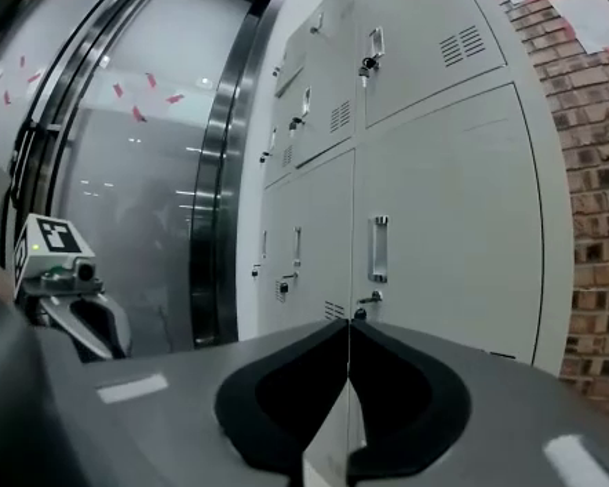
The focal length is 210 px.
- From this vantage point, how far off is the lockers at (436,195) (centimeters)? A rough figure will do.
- Its depth is about 23 cm.
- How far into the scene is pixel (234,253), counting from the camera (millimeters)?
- Approximately 905 mm.
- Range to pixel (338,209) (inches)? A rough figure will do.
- Around 17 in.
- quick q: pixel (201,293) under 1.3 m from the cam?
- Yes.
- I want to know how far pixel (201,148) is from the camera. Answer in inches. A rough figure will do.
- About 37 in from the camera.
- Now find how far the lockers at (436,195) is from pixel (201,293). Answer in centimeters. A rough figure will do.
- It's about 100 cm.
